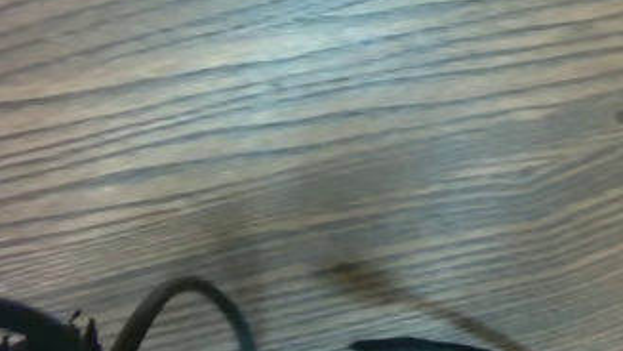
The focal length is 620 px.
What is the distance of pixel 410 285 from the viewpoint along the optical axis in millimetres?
228

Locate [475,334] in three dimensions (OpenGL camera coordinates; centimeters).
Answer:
(6.2, -5.9, -22.9)

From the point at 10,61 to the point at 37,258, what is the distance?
6.8cm

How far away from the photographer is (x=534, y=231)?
22.5 cm

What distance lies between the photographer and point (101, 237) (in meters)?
0.230

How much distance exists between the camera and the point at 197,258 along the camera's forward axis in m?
0.230

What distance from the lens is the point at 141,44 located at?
0.225 metres

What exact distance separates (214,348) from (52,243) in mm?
67

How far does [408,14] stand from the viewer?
0.221 m

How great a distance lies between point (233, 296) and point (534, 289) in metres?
0.111

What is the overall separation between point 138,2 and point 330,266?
11.5 cm

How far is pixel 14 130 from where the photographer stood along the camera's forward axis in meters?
0.228

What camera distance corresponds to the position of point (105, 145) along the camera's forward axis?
228 millimetres

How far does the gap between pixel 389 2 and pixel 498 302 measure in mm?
118

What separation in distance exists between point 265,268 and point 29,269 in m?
0.080

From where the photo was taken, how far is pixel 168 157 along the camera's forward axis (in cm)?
22.7

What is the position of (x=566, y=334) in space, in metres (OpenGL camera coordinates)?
(0.097, -0.061, -0.228)

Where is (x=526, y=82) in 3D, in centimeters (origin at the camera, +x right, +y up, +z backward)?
(8.1, 3.5, -22.1)
